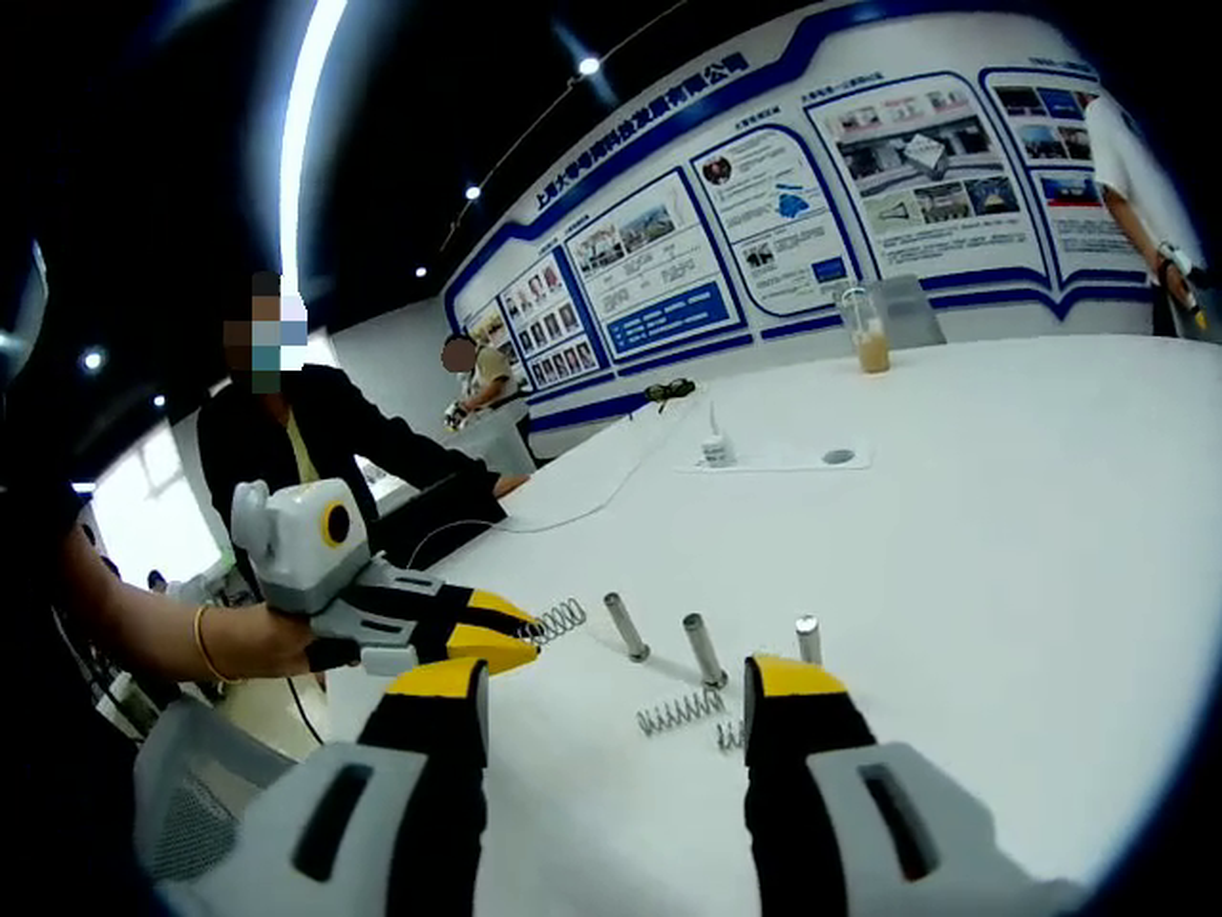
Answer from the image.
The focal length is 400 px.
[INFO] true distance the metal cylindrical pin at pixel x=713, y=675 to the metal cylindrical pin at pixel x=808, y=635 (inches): 3
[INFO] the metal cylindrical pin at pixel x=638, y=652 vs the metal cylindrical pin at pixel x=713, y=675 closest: metal cylindrical pin at pixel x=713, y=675
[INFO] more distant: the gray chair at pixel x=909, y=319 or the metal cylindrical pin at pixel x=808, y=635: gray chair
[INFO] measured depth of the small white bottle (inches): 21
